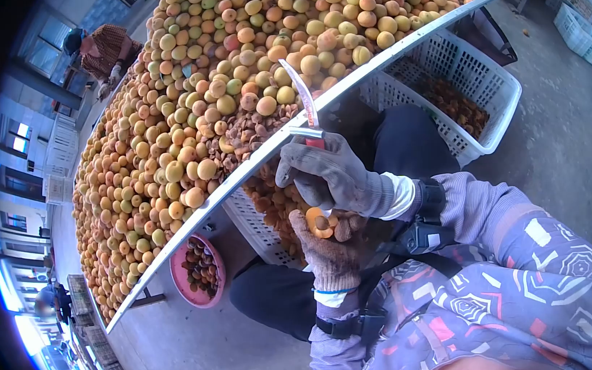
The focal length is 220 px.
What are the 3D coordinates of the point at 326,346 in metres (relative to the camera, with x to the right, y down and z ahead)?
(0.037, 0.248, 0.273)

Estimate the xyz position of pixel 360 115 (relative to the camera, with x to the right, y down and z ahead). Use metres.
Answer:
(0.254, -0.280, 0.834)

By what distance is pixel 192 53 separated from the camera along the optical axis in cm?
48.2

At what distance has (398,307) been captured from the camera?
0.901 ft

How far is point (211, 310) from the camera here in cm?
92.6

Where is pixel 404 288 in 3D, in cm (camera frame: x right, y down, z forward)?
(16.4, 16.4, 28.9)

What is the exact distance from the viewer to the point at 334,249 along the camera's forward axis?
28.4 centimetres

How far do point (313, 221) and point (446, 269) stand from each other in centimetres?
21.9

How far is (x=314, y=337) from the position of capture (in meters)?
0.29

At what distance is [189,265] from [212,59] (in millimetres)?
878

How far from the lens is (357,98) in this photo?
2.664ft

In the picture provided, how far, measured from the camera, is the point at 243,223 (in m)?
0.64

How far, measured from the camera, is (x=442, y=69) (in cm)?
66.5

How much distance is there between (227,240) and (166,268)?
395 mm

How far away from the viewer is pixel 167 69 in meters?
0.49
